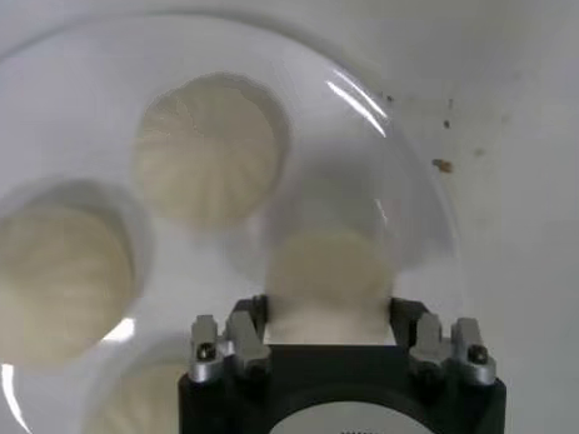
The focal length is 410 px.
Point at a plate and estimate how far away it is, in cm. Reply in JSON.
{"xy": [24, 143], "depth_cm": 21.4}
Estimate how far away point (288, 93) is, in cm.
24.7
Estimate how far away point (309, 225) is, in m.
0.254
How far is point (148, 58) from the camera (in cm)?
22.6
